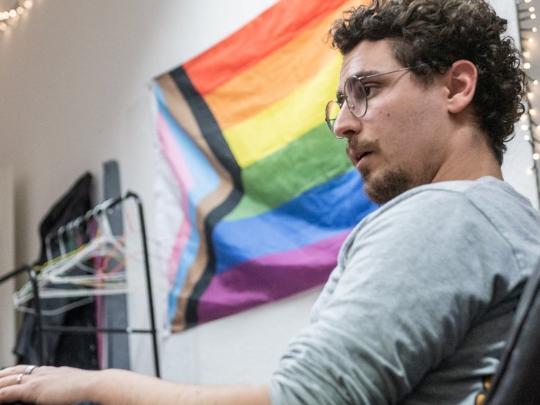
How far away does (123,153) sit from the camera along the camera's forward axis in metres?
3.67

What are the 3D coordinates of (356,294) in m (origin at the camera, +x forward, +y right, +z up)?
(0.96, 0.09, -0.09)

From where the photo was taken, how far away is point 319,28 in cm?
258

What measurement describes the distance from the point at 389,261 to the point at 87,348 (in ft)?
8.94

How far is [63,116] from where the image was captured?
4202 millimetres

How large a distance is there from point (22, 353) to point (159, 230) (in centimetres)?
86

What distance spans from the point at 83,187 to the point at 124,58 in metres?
0.53

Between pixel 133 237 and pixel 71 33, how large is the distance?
1.21 meters

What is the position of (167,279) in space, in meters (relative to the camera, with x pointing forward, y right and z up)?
(3.23, -0.34, -0.26)

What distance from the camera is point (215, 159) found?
2987 mm

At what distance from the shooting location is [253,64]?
2.85m

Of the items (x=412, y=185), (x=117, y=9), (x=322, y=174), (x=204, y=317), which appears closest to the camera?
(x=412, y=185)

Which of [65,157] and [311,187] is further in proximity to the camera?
[65,157]

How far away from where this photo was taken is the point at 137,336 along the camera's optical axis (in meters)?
3.47

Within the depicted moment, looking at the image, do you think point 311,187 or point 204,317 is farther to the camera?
point 204,317

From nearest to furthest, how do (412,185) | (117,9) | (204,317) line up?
1. (412,185)
2. (204,317)
3. (117,9)

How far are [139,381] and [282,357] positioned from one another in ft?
0.50

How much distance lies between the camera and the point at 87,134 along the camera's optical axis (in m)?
3.97

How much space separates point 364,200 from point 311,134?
276mm

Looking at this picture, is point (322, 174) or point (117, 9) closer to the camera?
point (322, 174)

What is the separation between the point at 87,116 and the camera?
399 centimetres

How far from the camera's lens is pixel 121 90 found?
3.73m

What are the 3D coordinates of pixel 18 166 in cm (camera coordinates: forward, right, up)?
(461, -120, 17)
